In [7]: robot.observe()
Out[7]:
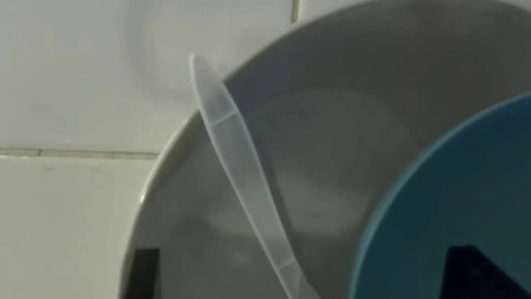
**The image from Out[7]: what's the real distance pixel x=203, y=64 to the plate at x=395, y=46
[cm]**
about 7.4 cm

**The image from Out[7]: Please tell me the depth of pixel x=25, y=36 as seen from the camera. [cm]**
about 18.8 cm

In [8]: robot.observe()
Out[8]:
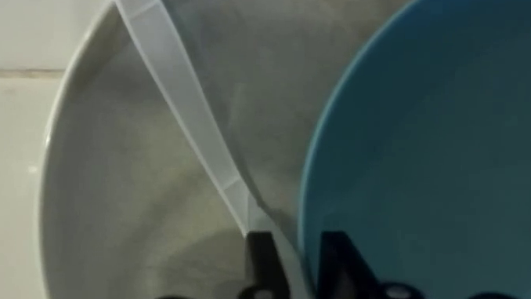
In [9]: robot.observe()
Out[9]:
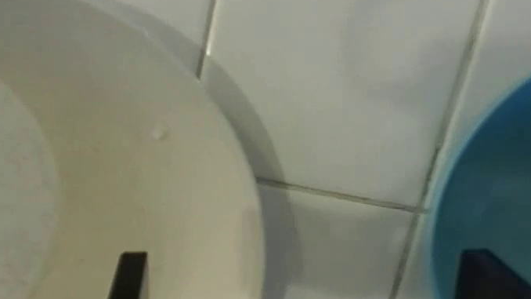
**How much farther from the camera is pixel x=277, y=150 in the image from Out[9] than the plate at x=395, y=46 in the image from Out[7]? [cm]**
4.8 cm

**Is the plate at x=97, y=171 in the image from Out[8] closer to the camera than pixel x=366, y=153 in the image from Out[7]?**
yes

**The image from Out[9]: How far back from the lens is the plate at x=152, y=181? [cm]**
about 23.7 cm

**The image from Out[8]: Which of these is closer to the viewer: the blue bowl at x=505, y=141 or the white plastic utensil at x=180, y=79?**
the white plastic utensil

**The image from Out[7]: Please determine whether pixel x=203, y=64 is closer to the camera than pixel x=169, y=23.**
yes

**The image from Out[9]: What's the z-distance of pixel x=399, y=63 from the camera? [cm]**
about 25.9 cm

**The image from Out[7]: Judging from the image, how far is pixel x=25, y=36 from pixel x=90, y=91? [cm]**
about 2.7 cm

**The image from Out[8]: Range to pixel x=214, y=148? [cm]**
about 17.6 cm

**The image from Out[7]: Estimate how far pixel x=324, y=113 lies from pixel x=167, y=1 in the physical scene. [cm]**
about 6.8 cm

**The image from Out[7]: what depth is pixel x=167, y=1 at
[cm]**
about 20.2 cm

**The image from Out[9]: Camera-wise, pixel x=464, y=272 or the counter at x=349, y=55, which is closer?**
pixel x=464, y=272

